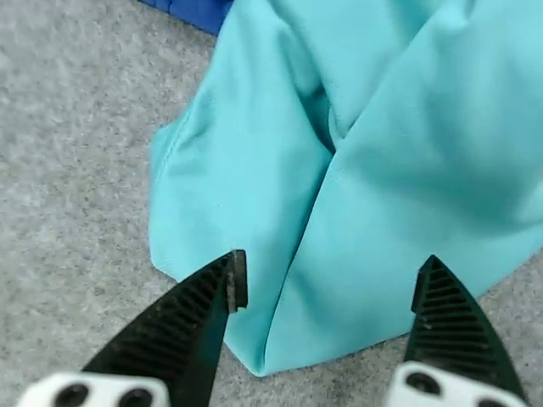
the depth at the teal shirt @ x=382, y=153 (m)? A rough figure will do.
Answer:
Approximately 0.13 m
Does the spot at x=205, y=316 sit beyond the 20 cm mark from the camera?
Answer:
No
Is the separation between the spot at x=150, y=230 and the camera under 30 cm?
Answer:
Yes
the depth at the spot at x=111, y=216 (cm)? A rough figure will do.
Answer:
Approximately 16 cm
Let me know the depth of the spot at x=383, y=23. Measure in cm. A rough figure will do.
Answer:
Approximately 13 cm
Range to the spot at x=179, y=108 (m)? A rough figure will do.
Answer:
Approximately 0.16 m
